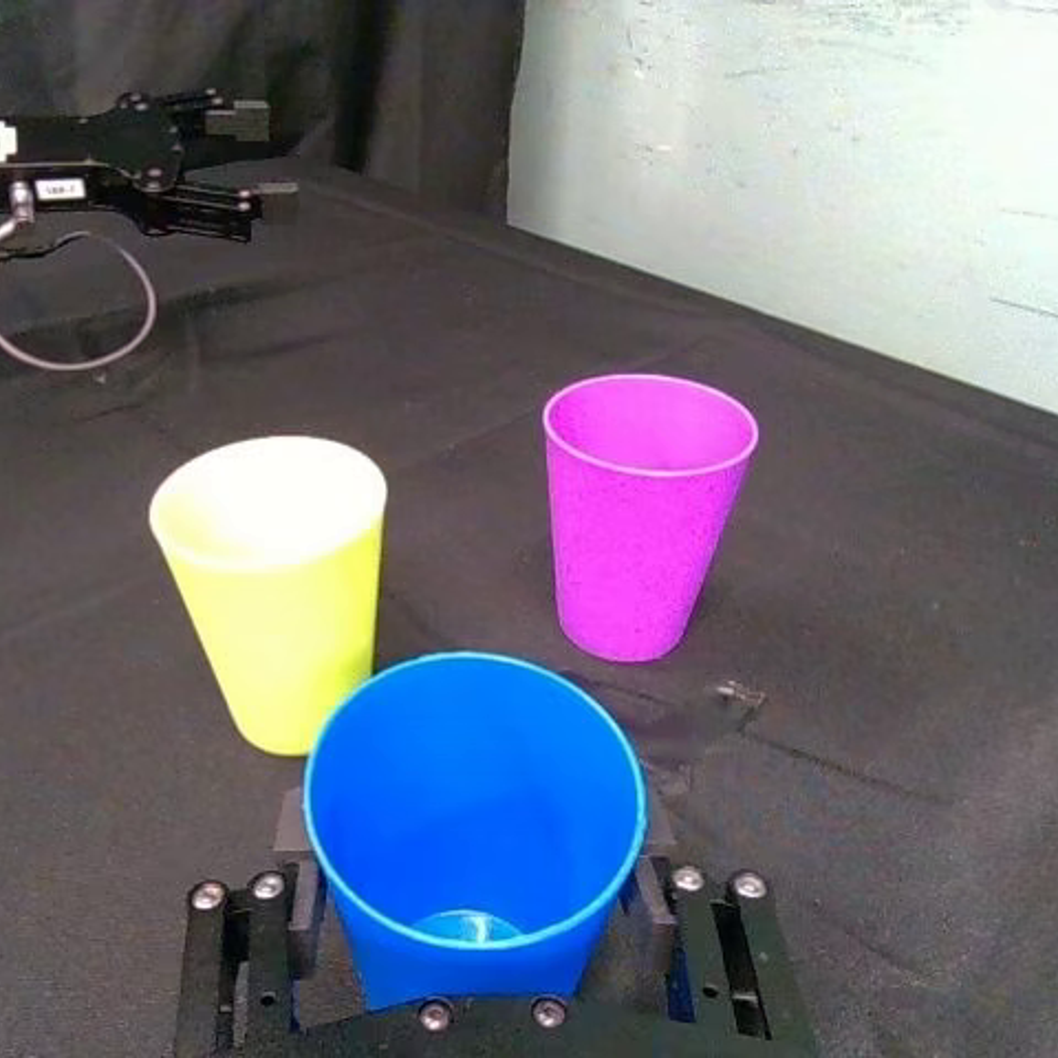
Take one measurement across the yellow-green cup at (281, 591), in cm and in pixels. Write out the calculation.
True size: about 5.4 cm
Endpoints: (196, 628), (381, 549)
Apparent size = sqrt((381 - 196)^2 + (628 - 549)^2) = 201 px
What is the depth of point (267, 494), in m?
0.261
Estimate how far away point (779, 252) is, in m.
0.791
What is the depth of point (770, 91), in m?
0.743
